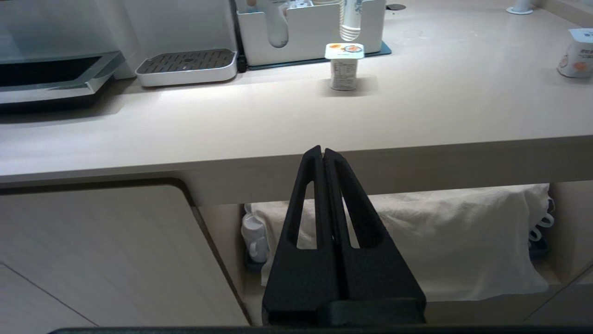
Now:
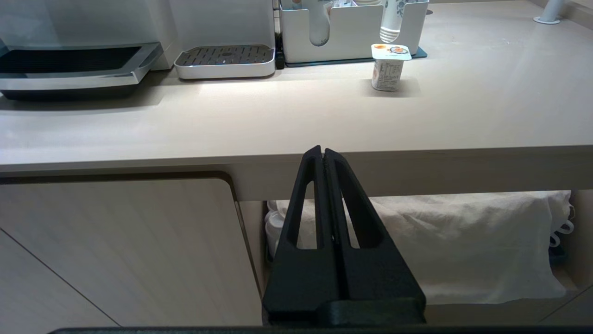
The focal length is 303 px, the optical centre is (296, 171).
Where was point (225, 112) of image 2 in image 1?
[181, 119]
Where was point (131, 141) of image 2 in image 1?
[85, 151]
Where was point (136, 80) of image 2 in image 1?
[92, 91]
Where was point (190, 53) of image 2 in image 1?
[153, 60]
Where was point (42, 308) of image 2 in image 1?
[24, 317]
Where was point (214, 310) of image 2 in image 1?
[194, 313]
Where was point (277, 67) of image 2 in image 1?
[238, 70]
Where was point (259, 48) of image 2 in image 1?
[221, 53]
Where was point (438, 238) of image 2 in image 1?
[414, 235]
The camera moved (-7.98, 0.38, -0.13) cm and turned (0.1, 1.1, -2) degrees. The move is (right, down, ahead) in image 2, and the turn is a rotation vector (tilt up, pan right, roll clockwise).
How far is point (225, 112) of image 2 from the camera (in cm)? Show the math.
In image 1: (181, 119)
Lens distortion: small
Without the rotation = (181, 119) rotated by (-0.1, -1.1, 2) degrees = (176, 115)
Disparity in x = 176 - 225 = -49 px
Pixels from centre = 176 - 296 = -120 px
Depth = (focal length × move right - pixels from centre × move ahead) / disparity = (303 × (-7.98) - (-120) × (-0.13)) / (-49) = (-2417.94 - 15.6) / (-49) = -2433.54 / (-49) = 49.7 cm
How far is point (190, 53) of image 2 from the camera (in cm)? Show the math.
In image 1: (153, 60)
Lens distortion: small
Without the rotation = (153, 60) rotated by (-0.1, -1.1, 2) degrees = (150, 55)
Disparity in x = 150 - 190 = -40 px
Pixels from centre = 150 - 296 = -146 px
Depth = (focal length × move right - pixels from centre × move ahead) / disparity = (303 × (-7.98) - (-146) × (-0.13)) / (-40) = (-2417.94 - 18.98) / (-40) = -2436.92 / (-40) = 60.9 cm
